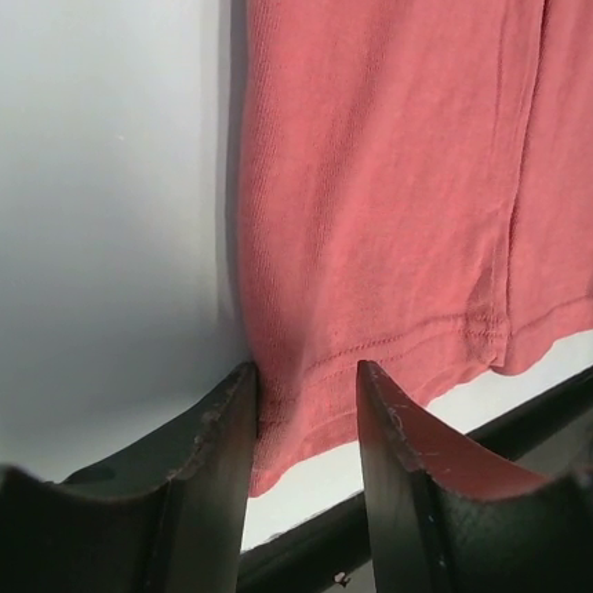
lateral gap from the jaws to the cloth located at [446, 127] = 0.049 metres right
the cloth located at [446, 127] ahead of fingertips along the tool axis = 0.076 metres
